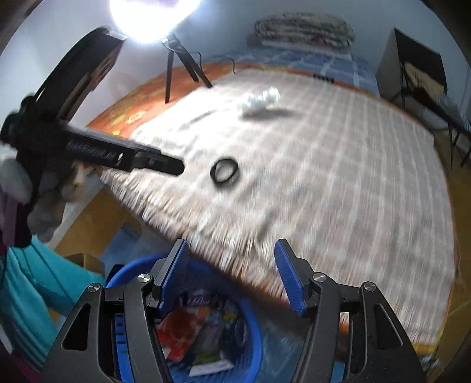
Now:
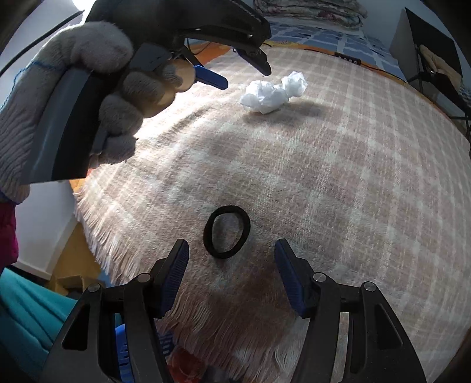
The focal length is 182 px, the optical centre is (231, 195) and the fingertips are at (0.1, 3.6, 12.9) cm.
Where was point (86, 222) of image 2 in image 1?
[116, 180]
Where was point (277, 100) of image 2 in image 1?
[259, 107]
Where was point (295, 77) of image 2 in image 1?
[272, 92]
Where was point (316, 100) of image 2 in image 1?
[287, 107]
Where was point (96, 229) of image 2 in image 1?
[127, 181]
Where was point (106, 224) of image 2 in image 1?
[136, 176]
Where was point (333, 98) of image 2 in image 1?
[301, 106]
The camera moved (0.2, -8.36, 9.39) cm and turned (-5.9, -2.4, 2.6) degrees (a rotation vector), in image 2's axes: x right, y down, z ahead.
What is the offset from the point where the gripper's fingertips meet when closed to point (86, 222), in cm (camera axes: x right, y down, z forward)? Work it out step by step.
Same point in image 1: (116, 180)
Lens distortion: too large to triangulate
Depth by eye ≈ 18.6 cm
Right of the camera ≈ -19.8 cm
Down from the camera ≈ 3.7 cm
From the fingertips = (right, down, depth) - fingertips = (-19.8, 3.7, 18.6) - (0.1, 3.6, 12.9) = (-19.9, 0.1, 5.7) cm
If I closed now, would that point be between the fingertips? no
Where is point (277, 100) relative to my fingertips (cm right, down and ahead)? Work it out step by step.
Same point in image 1: (259, 107)
Lens distortion: too large to triangulate
Depth by eye ≈ 18.0 cm
Right of the camera ≈ 5.2 cm
Down from the camera ≈ -10.7 cm
From the fingertips = (right, down, depth) - fingertips = (5.2, -10.7, 18.0) - (0.1, 3.6, 12.9) = (5.1, -14.3, 5.1) cm
If I closed now, would that point be between the fingertips? no
